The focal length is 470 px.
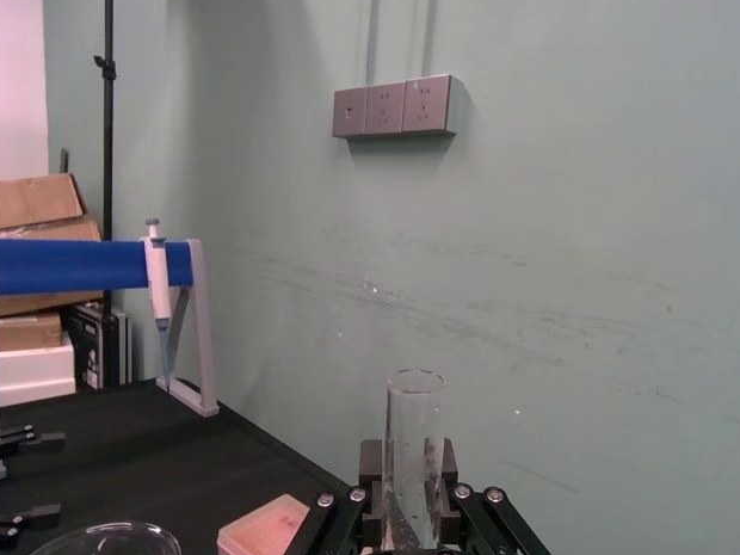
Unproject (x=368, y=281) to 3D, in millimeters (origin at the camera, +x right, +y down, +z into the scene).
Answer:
(-3, 7, 936)

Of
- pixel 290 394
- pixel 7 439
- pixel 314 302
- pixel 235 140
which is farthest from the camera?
pixel 235 140

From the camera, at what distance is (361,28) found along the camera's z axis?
0.92 metres

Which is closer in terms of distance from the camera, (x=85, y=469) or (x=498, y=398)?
(x=85, y=469)

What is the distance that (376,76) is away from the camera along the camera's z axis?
0.90 metres

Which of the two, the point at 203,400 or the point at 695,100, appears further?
the point at 203,400

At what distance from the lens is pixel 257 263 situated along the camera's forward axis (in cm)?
118.4

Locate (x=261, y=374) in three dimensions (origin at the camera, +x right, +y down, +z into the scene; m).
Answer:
(-0.276, 0.248, 1.201)

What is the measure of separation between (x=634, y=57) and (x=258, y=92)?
83.0 cm

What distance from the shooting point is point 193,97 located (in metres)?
1.35

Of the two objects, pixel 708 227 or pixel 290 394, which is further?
pixel 290 394

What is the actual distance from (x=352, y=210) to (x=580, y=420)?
1.841 feet

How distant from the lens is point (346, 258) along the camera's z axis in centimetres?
97.2

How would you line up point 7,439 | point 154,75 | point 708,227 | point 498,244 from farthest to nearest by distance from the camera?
1. point 154,75
2. point 498,244
3. point 708,227
4. point 7,439

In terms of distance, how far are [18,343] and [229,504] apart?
4.694ft

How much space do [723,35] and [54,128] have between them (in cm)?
261.2

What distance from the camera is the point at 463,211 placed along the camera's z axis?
2.573ft

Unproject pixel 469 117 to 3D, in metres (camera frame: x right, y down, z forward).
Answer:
(0.163, -0.261, 0.770)

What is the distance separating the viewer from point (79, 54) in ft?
6.49

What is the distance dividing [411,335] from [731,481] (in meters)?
0.50

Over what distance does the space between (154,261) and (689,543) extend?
2.672 feet

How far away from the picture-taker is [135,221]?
166.0 centimetres

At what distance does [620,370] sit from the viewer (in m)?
0.63
